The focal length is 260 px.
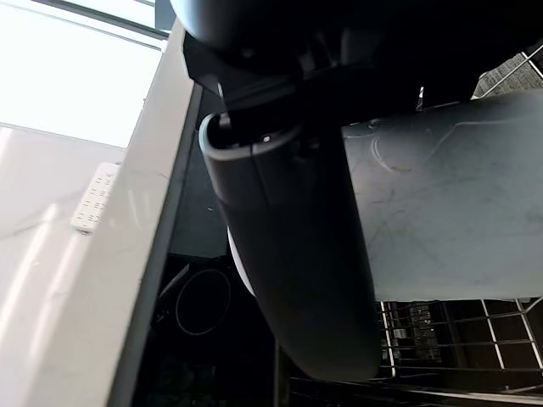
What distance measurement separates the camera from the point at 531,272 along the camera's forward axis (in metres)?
0.073

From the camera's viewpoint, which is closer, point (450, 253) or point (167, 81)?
point (450, 253)

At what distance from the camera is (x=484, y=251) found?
7.4 centimetres

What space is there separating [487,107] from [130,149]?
0.308 m

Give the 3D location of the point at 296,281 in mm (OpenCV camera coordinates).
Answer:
(5, 18, 63)

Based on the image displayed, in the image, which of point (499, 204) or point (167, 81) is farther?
point (167, 81)

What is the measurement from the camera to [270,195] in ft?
0.173

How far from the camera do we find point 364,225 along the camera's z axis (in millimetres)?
81

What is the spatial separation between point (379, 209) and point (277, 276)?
40 millimetres

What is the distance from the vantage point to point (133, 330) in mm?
205

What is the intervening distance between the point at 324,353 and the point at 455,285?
0.045m

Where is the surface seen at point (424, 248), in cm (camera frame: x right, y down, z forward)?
(4.5, 1.3, 7.9)

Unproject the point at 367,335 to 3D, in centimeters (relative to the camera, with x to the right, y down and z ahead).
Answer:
(2.6, 3.7, 7.4)

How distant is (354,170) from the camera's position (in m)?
0.084

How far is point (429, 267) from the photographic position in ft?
0.259

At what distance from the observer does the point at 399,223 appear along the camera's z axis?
0.079 meters

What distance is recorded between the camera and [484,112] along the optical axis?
7.5 centimetres

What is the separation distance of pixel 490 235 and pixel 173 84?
41.0 centimetres

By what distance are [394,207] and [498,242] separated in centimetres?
2.9

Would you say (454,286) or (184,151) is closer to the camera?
(454,286)
